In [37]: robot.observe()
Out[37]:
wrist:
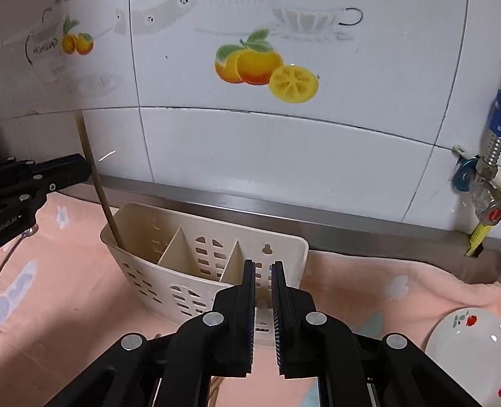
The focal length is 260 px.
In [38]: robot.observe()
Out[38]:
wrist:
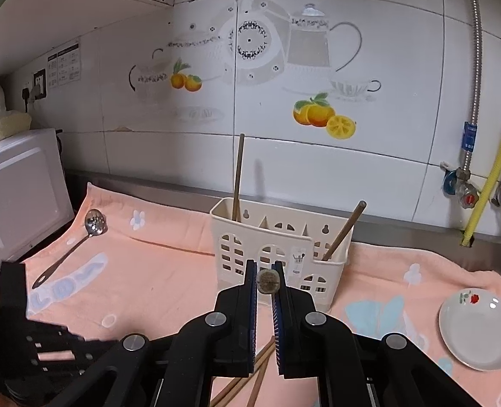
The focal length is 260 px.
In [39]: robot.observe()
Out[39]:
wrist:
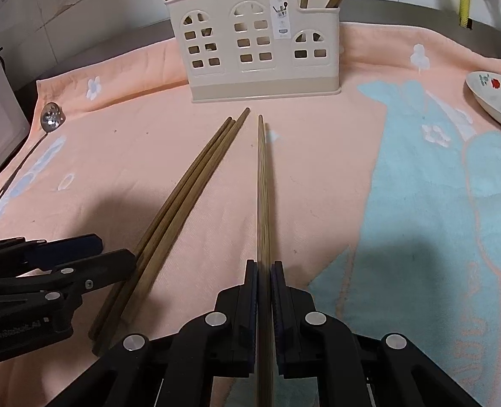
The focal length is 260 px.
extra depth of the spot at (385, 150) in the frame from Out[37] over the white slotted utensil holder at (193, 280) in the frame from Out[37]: 3.7 centimeters
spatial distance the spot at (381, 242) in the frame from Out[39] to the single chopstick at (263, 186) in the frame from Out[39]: 8.6 centimeters
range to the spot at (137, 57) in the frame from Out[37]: 23.5 centimeters
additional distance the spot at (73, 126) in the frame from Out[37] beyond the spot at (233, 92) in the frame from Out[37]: 7.2 centimeters
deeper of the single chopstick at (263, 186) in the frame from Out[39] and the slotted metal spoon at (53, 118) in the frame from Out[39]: the slotted metal spoon
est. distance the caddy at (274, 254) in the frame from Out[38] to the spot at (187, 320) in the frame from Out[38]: 16.7 centimeters
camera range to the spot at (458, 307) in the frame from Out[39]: 10.4 centimeters
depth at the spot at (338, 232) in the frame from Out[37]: 29.2 centimeters
